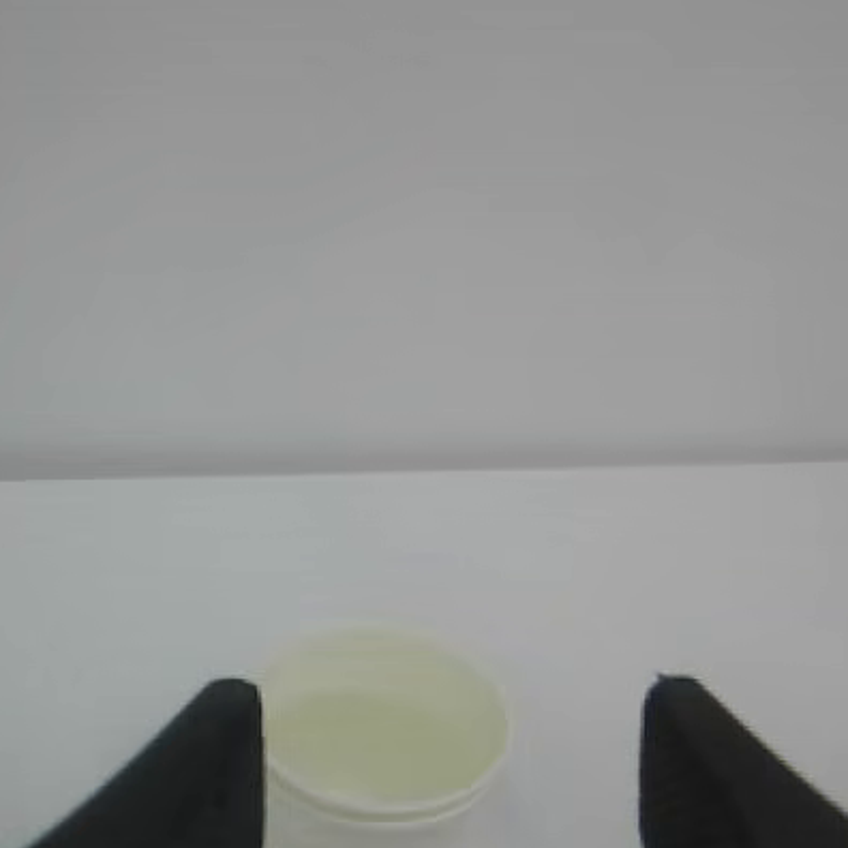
Left or right of the gripper: the cup?
=> Pretty sure it's left.
From the tips of the fingers, how far forward along the approach axis is the cup in inches?
=> 6.4 inches forward.
